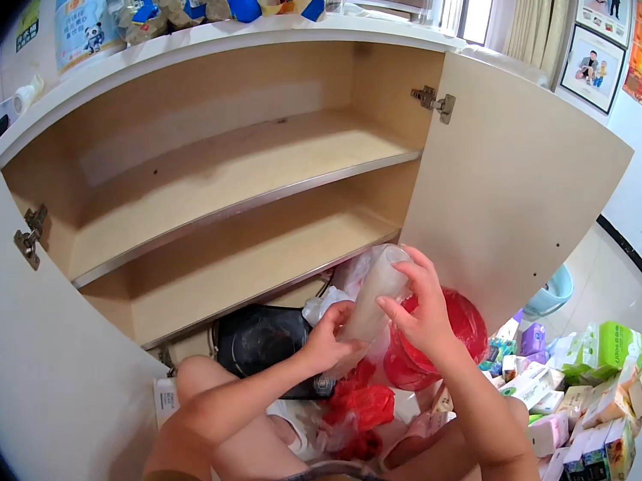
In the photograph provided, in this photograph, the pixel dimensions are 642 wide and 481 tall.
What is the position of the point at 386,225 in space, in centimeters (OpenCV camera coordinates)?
(17.8, -4.1, 70.9)

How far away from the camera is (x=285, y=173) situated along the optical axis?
1.479ft

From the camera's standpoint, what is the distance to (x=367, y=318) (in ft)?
1.201

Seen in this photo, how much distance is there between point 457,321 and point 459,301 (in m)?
0.054

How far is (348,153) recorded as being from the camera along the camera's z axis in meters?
0.495

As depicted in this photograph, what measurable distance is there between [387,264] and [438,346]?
0.119 meters

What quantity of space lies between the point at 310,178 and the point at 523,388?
69.9 centimetres

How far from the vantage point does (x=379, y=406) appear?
58.4 centimetres

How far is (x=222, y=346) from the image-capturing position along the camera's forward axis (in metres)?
0.653

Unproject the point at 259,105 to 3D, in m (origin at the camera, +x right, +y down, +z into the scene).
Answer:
(-0.157, -0.330, 0.580)

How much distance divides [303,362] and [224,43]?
17.62 inches

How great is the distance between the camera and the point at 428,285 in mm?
285

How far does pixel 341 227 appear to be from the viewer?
2.318 feet

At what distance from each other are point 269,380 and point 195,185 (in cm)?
34.7

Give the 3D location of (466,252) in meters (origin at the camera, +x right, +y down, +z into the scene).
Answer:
(0.330, 0.026, 0.539)

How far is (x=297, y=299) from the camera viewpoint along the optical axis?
808 mm

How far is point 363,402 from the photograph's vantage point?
1.906 ft
